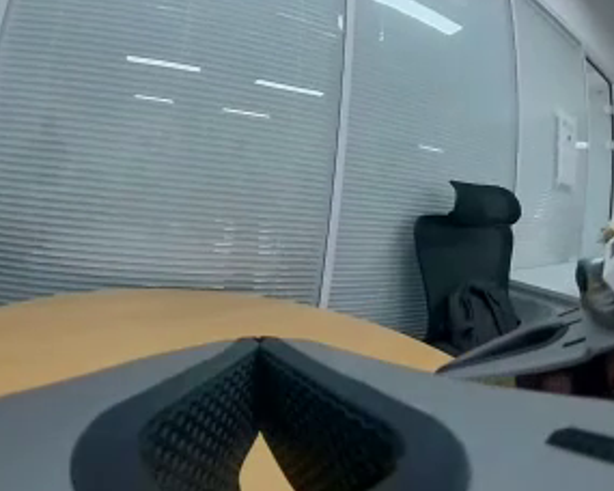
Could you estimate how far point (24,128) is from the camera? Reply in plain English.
From the viewpoint of this photo, point (24,128) is 0.620 m away.
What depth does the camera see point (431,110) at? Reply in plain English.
As far as I can tell, point (431,110) is 1.183 m from the camera.
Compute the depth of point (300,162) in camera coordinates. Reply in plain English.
The depth of point (300,162) is 0.983 m.
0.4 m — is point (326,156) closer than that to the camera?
Nope
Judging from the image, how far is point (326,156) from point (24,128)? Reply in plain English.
The straight-line distance between point (326,156) and point (24,128) is 0.894 m.
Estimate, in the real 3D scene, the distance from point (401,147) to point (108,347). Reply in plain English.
Between point (401,147) and point (108,347), the distance is 1.082 m.
